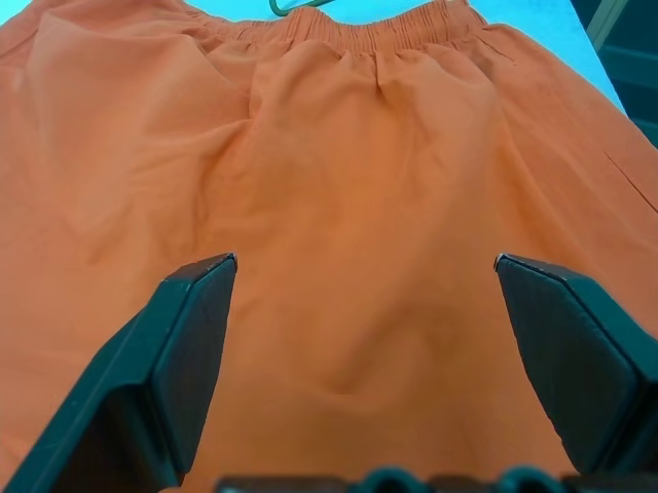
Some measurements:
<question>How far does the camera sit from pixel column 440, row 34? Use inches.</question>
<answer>9.8</answer>
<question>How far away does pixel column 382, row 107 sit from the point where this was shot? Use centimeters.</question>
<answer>21.7</answer>
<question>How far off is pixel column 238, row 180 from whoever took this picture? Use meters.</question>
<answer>0.195</answer>
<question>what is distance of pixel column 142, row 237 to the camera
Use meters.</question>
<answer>0.181</answer>
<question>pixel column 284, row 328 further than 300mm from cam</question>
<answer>no</answer>
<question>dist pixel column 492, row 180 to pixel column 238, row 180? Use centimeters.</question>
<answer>12.0</answer>
